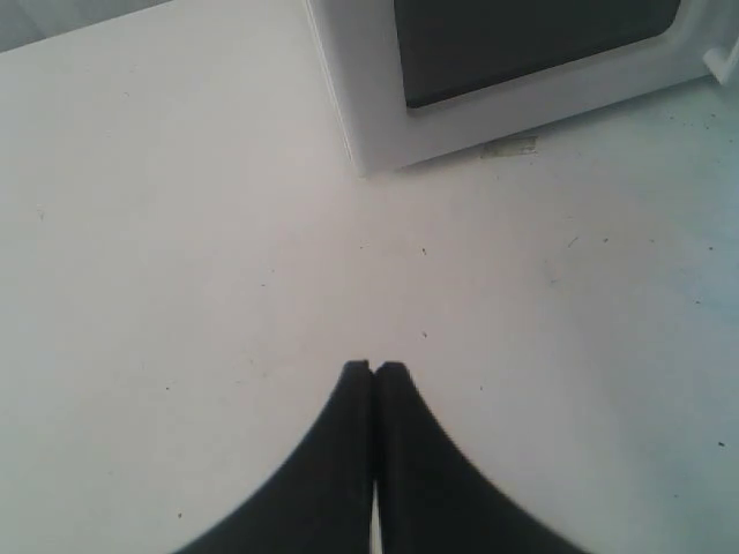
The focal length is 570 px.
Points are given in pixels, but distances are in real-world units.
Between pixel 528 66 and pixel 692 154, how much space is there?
0.575 feet

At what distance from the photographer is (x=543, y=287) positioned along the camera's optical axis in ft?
1.507

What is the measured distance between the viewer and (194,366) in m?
0.468

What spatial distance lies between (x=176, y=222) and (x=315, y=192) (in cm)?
13.8

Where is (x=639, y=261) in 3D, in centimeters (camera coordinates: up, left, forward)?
(-0.8, -21.9, 46.1)

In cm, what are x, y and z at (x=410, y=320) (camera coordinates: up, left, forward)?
(-5.6, -3.5, 45.9)

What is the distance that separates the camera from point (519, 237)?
487 mm

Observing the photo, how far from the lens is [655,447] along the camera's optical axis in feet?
1.264

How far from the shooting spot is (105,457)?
44.0 centimetres

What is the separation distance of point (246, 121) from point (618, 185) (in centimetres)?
37.3

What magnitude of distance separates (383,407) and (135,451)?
409 mm

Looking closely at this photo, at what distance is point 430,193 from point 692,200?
8.68 inches

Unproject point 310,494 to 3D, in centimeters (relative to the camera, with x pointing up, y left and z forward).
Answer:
(-3.0, 0.7, 7.1)

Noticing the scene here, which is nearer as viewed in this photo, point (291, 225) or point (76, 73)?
point (291, 225)

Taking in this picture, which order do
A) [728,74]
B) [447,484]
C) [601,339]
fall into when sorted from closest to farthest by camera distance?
[447,484] → [601,339] → [728,74]

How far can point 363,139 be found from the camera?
1.545 ft

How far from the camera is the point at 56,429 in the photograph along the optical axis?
45.8cm

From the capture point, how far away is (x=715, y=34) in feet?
1.639

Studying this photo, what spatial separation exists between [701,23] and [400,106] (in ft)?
0.898

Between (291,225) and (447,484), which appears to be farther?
(291,225)

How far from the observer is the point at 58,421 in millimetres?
461

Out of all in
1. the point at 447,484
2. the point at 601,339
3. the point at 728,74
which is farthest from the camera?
the point at 728,74

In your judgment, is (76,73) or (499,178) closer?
(499,178)
